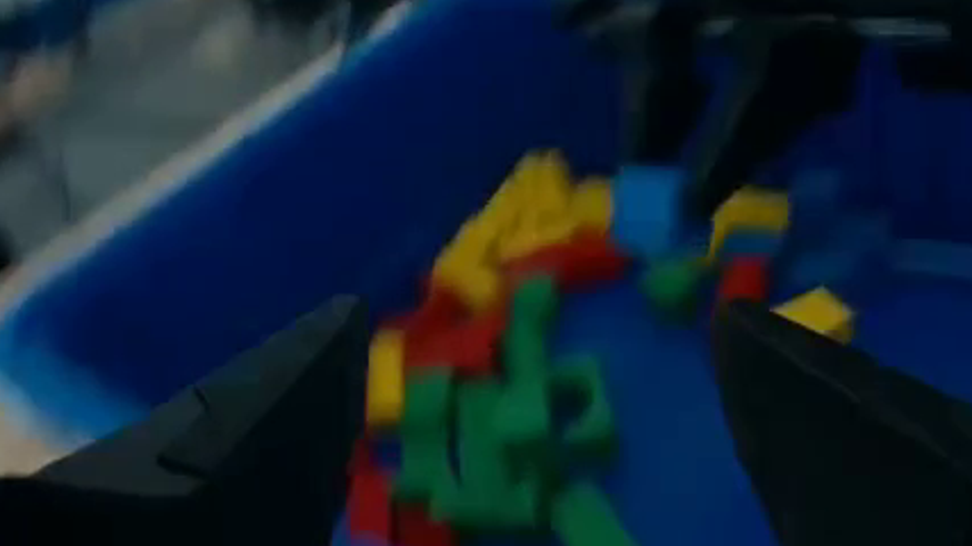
With only rightward moves allowed in the camera's view, which of the square yellow brick at [820, 308] or the blue block at [647, 185] should be moved to close the gap between them?
Answer: the blue block
From the camera's view, which way should the square yellow brick at [820, 308] not be slid if it is meant to get closer to the blue block at [647, 185] sideways: left or right?
Answer: right
Someone ordered these by distance from the lens, farthest first: the square yellow brick at [820, 308], then the blue block at [647, 185]. Is that correct or wrong?
Answer: correct
